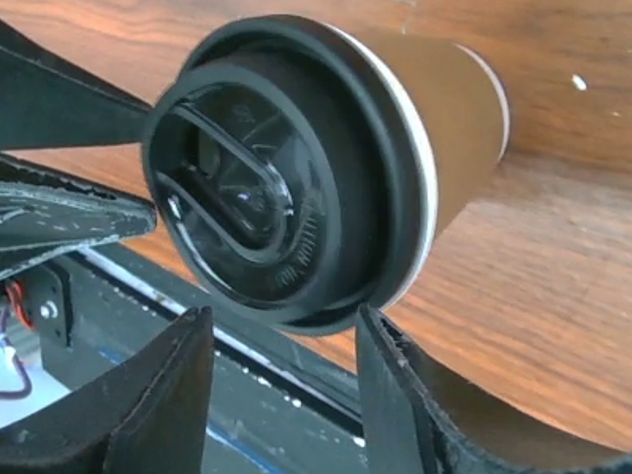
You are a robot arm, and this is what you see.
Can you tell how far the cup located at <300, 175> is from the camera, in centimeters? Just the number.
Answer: 15.1
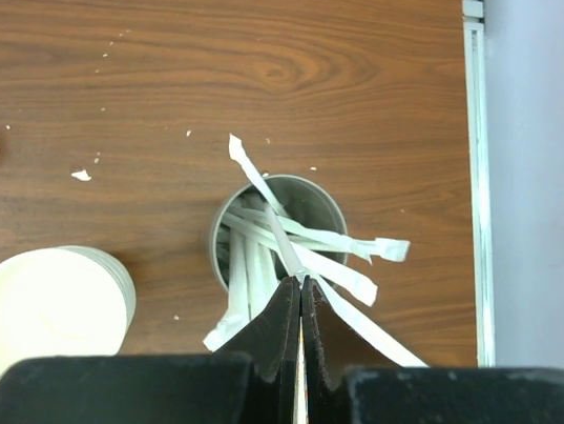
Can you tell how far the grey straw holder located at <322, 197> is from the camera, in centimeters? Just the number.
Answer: 31.9
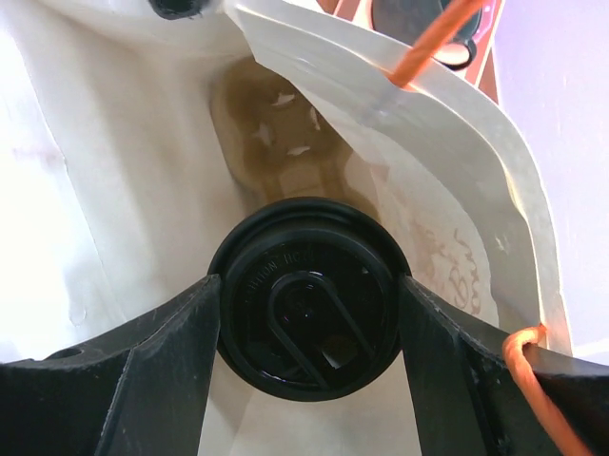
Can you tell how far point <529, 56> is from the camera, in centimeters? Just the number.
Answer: 60.9
